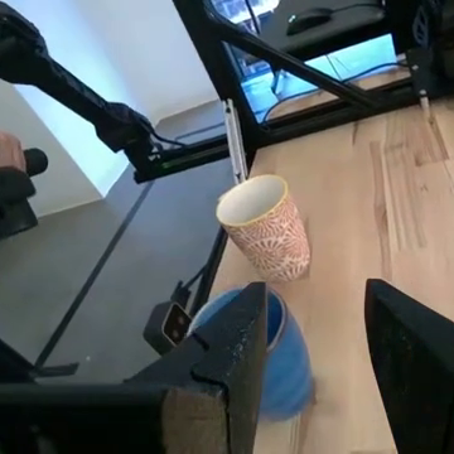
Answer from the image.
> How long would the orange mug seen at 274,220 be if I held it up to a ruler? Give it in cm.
I'd guess 12.4 centimetres.
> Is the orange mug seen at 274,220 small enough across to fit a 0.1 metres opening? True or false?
True
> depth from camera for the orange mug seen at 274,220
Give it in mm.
That's 422 millimetres.
